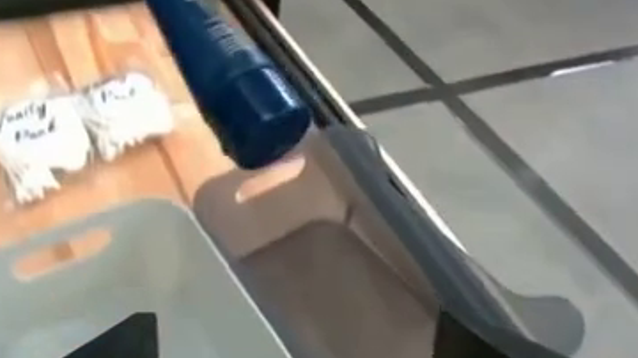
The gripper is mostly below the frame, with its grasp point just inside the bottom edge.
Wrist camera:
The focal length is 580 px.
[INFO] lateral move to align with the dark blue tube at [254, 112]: Left by 1 cm.
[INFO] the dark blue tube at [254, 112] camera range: 14 cm.
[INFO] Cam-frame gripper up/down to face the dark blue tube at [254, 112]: Up.
